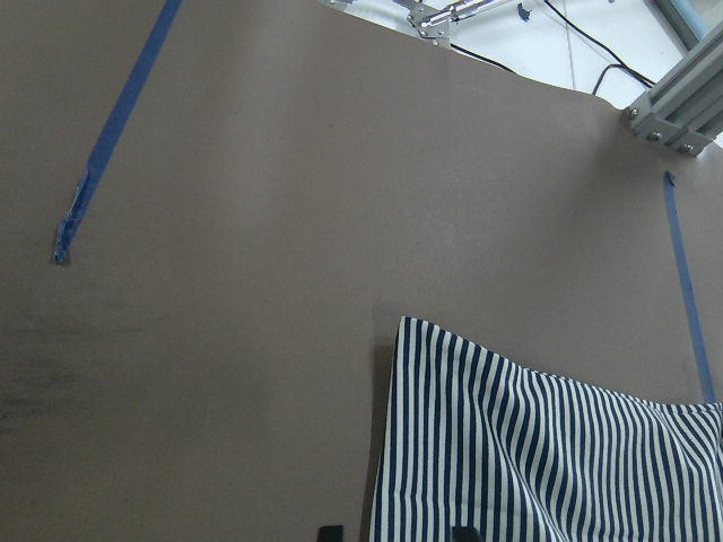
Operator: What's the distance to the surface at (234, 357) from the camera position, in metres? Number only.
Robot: 0.263
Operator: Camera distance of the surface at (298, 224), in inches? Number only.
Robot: 12.2
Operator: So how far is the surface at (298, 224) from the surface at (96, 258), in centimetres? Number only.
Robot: 10.8
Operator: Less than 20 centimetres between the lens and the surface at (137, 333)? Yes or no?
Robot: No
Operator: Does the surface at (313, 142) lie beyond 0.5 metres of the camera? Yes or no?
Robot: No
